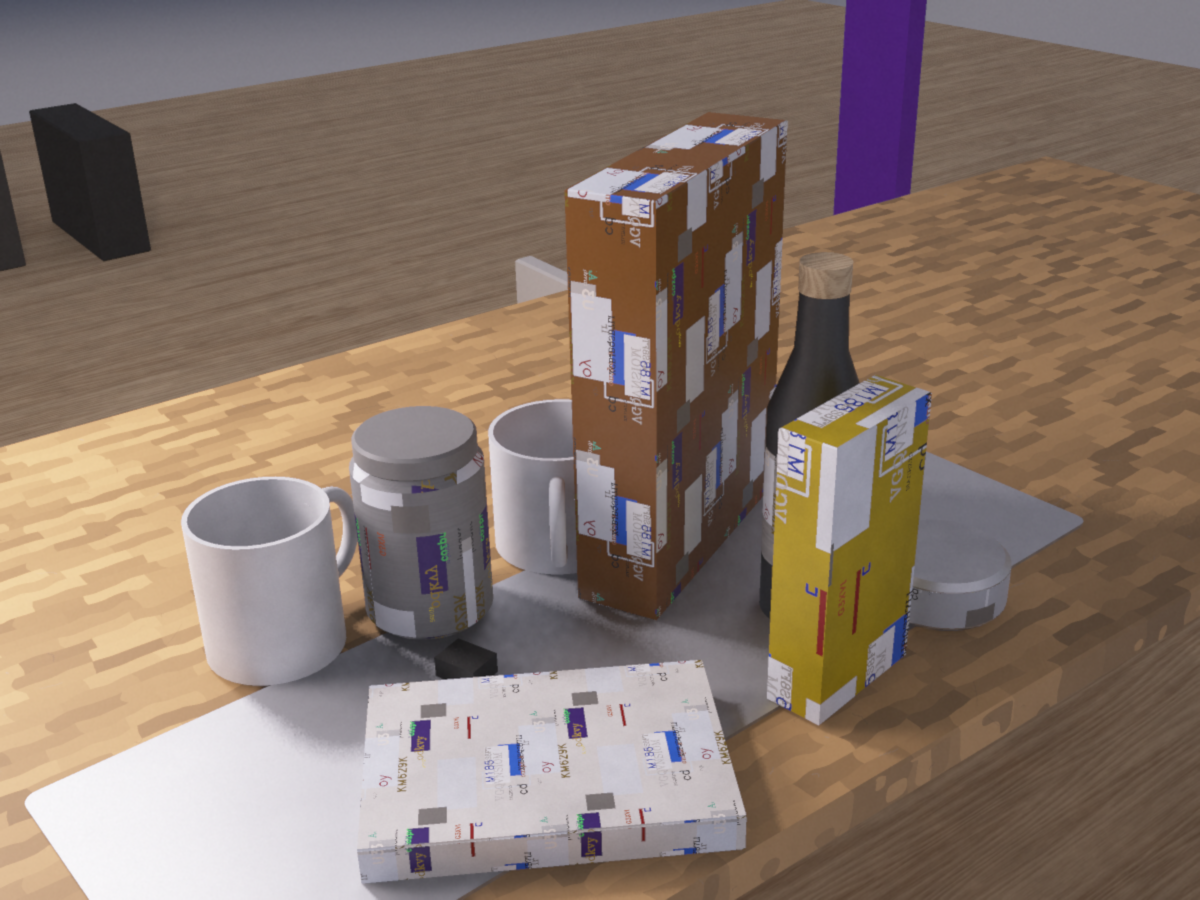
### How much distance separates the camera from the mug at column 269, row 586?
A) 0.8 meters
B) 0.4 meters
A

### How far does the block at column 465, row 661 lie from the point of view of this shot?
A) 0.8 meters
B) 1.6 meters
C) 3.4 meters
A

### is the box at column 845, row 544 closer than 0.42 meters to the camera
A) No
B) Yes
A

### What's the camera depth reading for the surface at column 551, row 326?
A) 2.2 meters
B) 1.3 meters
B

### The jar at column 421, row 521 — depth?
A) 0.8 meters
B) 0.4 meters
C) 1.7 meters
D) 0.2 meters
A

### What's the z-distance of the surface at column 812, row 250 from the camera?
A) 0.3 meters
B) 1.5 meters
C) 0.9 meters
D) 0.5 meters
B

### Given the surface at column 400, row 327 and the surface at column 1119, row 160, return the one farther from the camera.
A) the surface at column 1119, row 160
B) the surface at column 400, row 327
A

### Along the viewing direction, how far away is the surface at column 995, row 57?
A) 5.4 meters
B) 8.7 meters
C) 3.3 meters
A

